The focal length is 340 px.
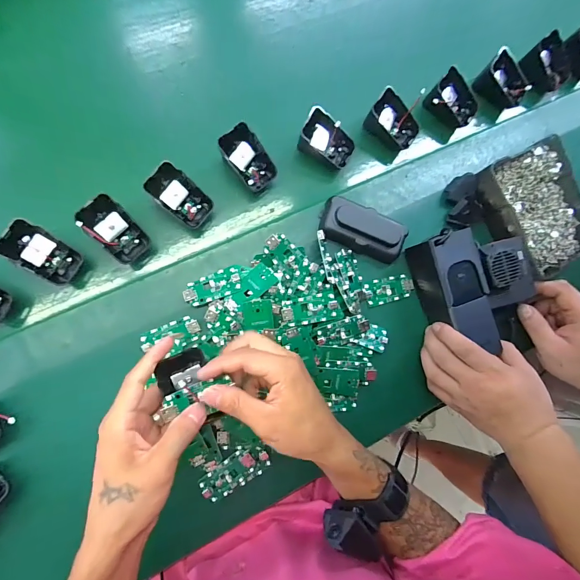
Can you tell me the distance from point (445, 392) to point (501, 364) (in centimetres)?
6.9

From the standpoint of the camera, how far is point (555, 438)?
0.324 metres

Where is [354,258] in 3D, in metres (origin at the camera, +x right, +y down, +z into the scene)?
(0.081, -0.037, 0.420)

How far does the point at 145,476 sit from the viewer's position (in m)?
0.237

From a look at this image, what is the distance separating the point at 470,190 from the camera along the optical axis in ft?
1.452

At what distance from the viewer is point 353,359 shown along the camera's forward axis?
40.5cm

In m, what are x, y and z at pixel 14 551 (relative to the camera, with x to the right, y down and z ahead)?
(-0.286, 0.273, 0.331)

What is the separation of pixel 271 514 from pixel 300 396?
0.812 ft

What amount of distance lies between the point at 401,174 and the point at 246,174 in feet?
0.661

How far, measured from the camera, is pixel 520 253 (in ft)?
1.333

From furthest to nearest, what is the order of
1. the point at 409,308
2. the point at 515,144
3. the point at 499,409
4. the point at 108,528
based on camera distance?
1. the point at 515,144
2. the point at 409,308
3. the point at 499,409
4. the point at 108,528

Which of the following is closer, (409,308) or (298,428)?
(298,428)

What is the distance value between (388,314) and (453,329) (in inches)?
3.05

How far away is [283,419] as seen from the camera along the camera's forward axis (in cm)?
26.6

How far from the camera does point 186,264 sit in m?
0.392

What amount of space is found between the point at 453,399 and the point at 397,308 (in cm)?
12.5

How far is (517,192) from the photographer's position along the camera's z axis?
45.4 centimetres

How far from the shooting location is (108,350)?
372 millimetres

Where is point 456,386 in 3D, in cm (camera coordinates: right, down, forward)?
(19.2, 11.2, 37.6)

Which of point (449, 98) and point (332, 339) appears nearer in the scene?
point (332, 339)

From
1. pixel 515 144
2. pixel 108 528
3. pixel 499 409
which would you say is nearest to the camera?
pixel 108 528

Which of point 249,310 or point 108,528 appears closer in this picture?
point 108,528

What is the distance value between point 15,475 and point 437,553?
43.6cm
